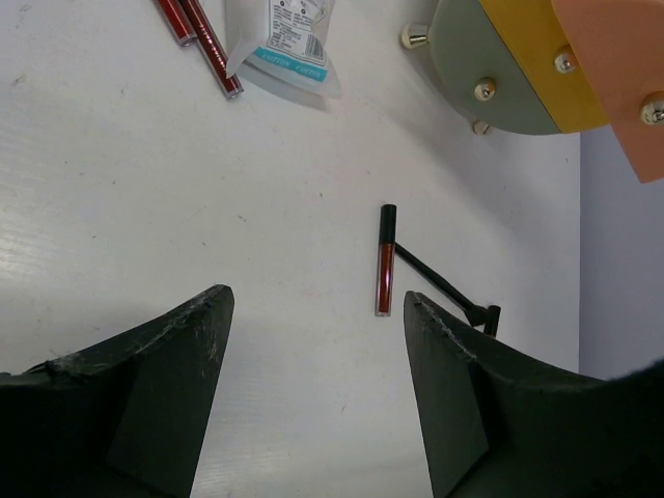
farther target (pixel (112,142), pixel (283,378)):
Pixel (283,378)
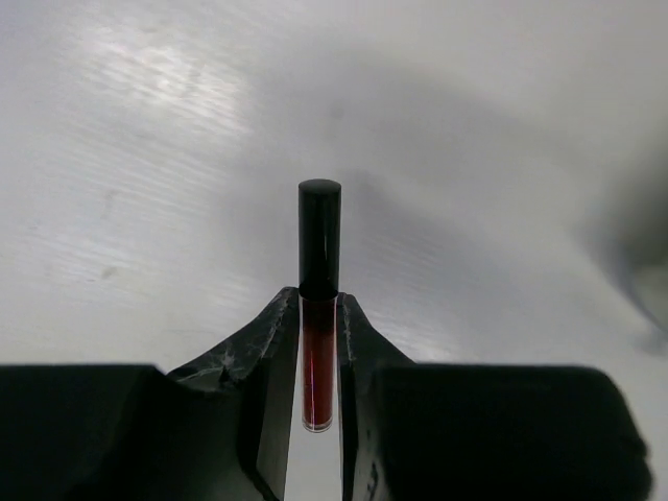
farther target (pixel (392,386), pixel (498,279)):
Pixel (498,279)
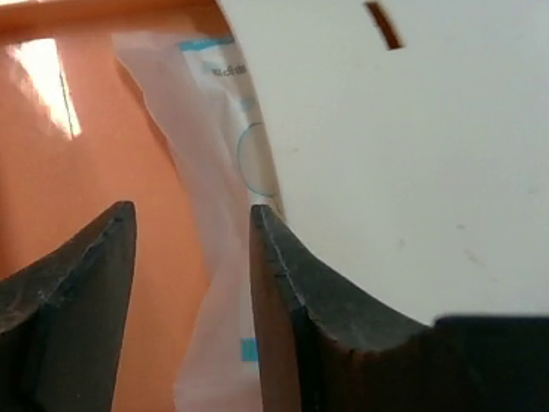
farther target (pixel (26,354), pixel (500,33)):
Pixel (500,33)
